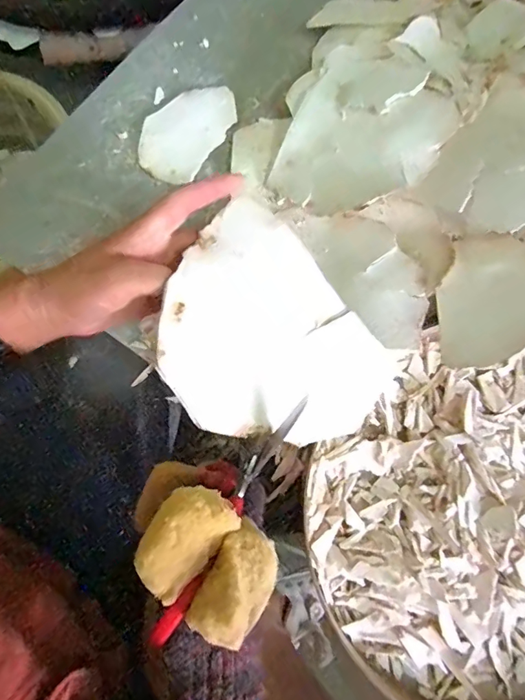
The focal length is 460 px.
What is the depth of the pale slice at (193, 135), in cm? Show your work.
Edge pixels: (224, 86), (152, 176)
Real span ≈ 11.8 cm
Apparent span = √((224 - 152)² + (176 - 86)²) = 115 px
Depth = focal length · real span / apparent span = 460 · 11.8 / 115 = 47.2 cm
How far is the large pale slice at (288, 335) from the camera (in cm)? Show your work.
Edge pixels: (199, 235), (356, 431)
Real span ≈ 17.3 cm
Apparent span = √((356 - 199)² + (431 - 235)²) = 251 px
Depth = focal length · real span / apparent span = 460 · 17.3 / 251 = 31.7 cm
